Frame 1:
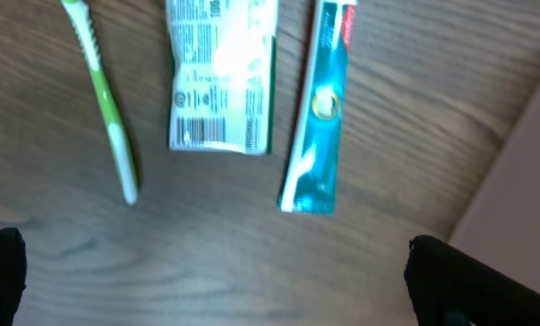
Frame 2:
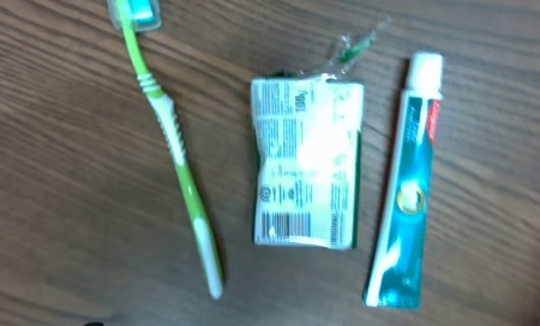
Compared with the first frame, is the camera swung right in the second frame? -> No.
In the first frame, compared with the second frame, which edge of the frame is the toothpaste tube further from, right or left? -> Right.
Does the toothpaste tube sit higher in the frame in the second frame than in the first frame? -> No.
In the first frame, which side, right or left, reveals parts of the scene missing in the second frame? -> Right.
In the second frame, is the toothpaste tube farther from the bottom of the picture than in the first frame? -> No.
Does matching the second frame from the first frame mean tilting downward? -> No.
